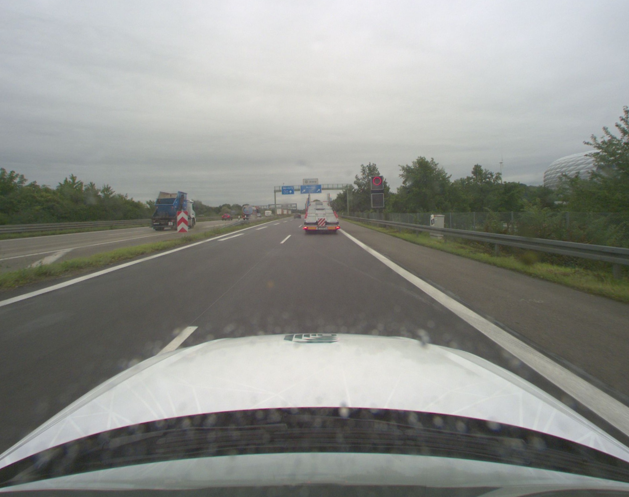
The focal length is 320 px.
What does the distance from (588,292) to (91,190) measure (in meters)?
46.3

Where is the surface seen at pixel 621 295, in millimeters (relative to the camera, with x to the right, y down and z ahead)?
(5201, 763, 5740)

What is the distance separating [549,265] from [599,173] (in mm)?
10923

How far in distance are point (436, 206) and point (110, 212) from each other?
44007 millimetres

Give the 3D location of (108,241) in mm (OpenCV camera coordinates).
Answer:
(-12195, -426, 18715)

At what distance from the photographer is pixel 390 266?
9.32 meters

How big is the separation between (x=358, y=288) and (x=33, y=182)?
122 feet

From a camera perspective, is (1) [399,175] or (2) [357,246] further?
(1) [399,175]

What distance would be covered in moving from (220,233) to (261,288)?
18.3 m

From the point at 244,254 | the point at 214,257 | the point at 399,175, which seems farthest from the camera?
the point at 399,175

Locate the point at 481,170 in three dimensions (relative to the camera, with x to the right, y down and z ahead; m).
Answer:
(31.62, -14.68, 60.83)

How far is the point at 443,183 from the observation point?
152ft

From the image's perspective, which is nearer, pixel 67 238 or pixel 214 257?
pixel 214 257

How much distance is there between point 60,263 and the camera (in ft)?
29.6

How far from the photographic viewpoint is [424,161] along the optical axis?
45.5 m

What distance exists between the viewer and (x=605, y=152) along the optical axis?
12628 mm

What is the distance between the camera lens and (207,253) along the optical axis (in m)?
12.5

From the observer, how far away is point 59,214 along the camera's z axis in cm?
2942

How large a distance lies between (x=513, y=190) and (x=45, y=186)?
245ft

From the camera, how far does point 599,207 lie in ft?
46.4

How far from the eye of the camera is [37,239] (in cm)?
2134

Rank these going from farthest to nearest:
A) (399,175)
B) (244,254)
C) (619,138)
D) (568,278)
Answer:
(399,175) > (619,138) > (244,254) > (568,278)

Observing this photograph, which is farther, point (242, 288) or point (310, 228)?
point (310, 228)
